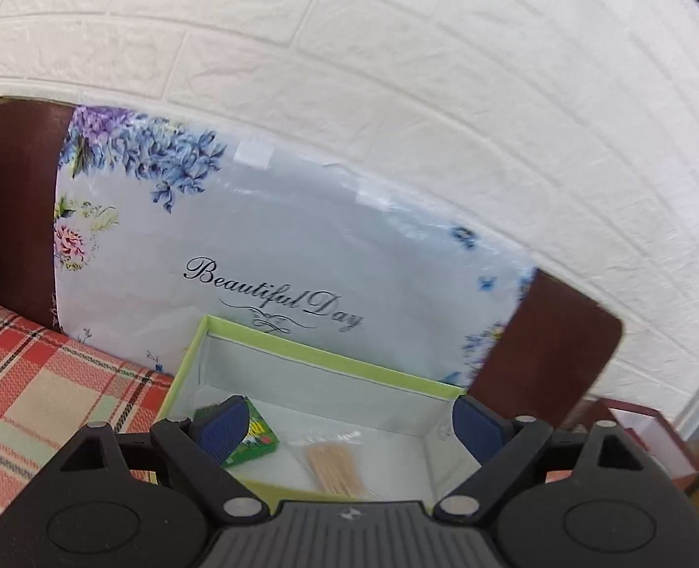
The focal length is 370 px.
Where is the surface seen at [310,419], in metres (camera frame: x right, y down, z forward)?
(-0.042, 0.145, 0.375)

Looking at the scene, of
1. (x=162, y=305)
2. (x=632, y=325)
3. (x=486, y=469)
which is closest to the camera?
(x=486, y=469)

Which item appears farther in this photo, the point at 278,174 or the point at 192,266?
the point at 192,266

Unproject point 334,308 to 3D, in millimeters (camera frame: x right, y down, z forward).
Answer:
(-14, 23, 344)

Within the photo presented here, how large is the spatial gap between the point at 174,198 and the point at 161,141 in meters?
0.052

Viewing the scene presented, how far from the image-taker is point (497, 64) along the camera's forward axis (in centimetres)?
27.9

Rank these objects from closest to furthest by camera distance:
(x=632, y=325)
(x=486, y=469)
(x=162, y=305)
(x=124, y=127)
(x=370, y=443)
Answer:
(x=486, y=469) < (x=124, y=127) < (x=162, y=305) < (x=370, y=443) < (x=632, y=325)

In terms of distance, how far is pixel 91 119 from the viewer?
0.821ft

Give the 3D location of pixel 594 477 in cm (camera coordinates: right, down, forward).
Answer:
(5.2, 3.9, 5.6)

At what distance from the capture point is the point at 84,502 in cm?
4.7

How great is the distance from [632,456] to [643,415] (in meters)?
0.715

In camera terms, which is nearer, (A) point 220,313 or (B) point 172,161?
(B) point 172,161

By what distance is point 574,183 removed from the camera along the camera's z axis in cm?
33.2

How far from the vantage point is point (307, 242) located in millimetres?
316

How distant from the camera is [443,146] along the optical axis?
0.313 m

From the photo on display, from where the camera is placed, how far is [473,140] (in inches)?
12.25

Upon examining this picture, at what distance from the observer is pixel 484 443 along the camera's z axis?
4.29 inches

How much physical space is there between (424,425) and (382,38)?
402 mm

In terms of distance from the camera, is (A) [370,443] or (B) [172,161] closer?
(B) [172,161]

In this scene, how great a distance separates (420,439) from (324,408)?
0.410ft

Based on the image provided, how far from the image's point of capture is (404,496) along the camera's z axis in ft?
1.073

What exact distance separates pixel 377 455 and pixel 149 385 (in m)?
0.255

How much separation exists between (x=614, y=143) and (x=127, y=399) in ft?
1.914
